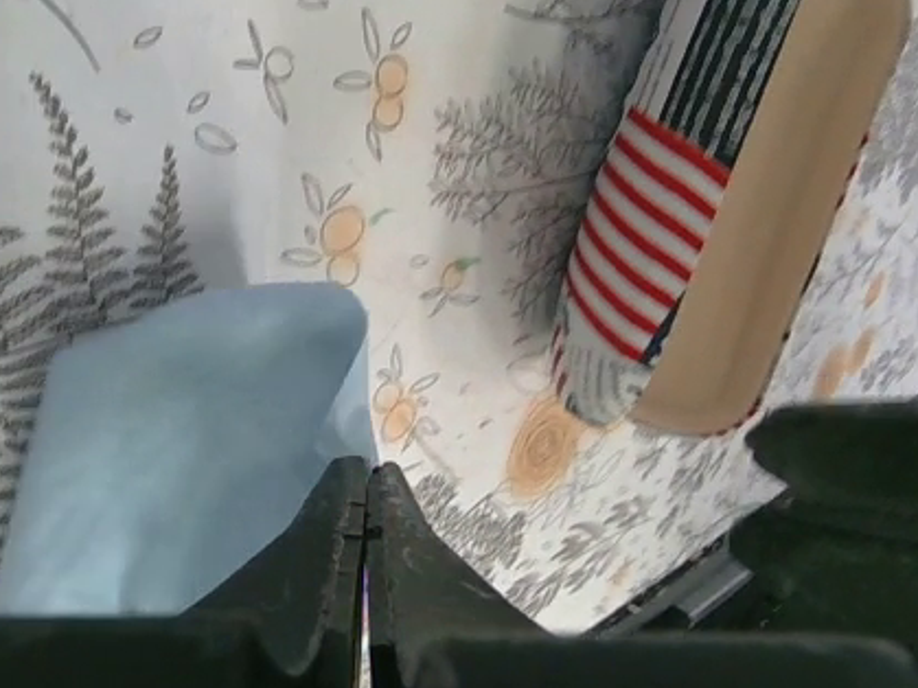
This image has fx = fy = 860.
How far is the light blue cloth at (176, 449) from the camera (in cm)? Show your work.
True size: about 6.7 cm
Endpoints: (26, 455), (374, 443)
Apparent size = sqrt((374 - 26)^2 + (455 - 443)^2) = 348 px
Depth = focal length * true size / apparent size = 860 * 6.7 / 348 = 16.6 cm
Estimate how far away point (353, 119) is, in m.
0.192
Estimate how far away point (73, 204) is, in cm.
15.6
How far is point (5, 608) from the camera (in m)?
0.171
